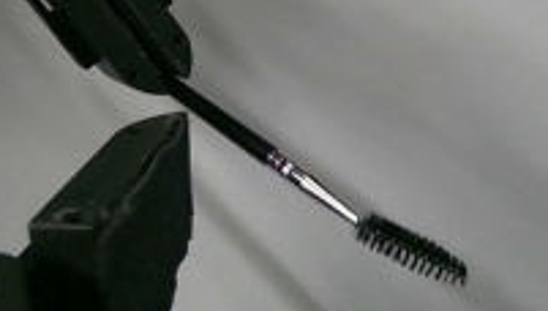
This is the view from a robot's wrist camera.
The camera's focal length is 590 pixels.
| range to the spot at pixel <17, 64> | 249 mm. |
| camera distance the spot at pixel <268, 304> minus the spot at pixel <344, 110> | -28 mm. |
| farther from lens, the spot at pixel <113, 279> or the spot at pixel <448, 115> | The spot at pixel <448, 115>. |
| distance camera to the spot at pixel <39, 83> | 241 mm. |
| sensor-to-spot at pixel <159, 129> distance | 92 mm. |
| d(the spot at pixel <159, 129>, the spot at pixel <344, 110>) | 119 mm. |
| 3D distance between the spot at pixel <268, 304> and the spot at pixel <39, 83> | 133 mm. |
